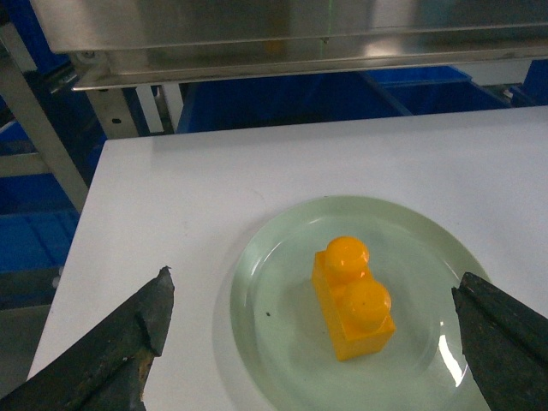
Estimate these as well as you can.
I want to know the distance between the gripper fingertips and the yellow brick at (354, 297).
Answer: 10.0 centimetres
Work out how far the pale green dish at (275, 343) is from the camera's viewpoint.
Answer: 23.0 centimetres
Lining up with the pale green dish at (275, 343) — what's the left/right and up/down move for the gripper?
Answer: 1.2 centimetres to the left, 12.1 centimetres down
